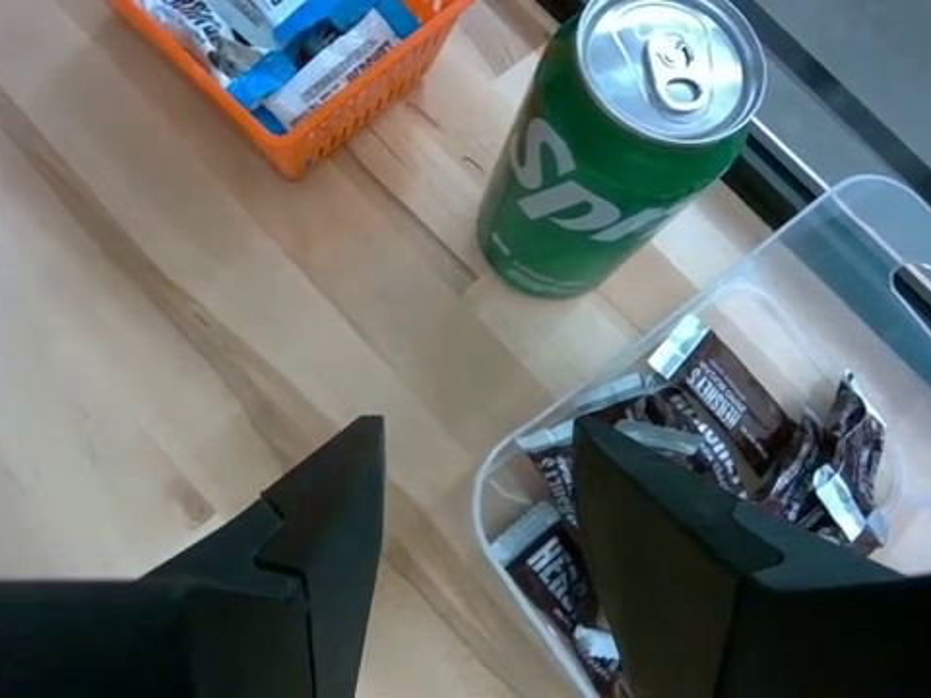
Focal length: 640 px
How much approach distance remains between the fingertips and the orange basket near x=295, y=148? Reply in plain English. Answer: Approx. 5.9 inches.
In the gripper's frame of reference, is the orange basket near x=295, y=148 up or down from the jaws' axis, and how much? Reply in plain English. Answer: Move 1.7 inches up.
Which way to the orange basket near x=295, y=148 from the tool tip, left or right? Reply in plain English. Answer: For the orange basket near x=295, y=148, it's left.
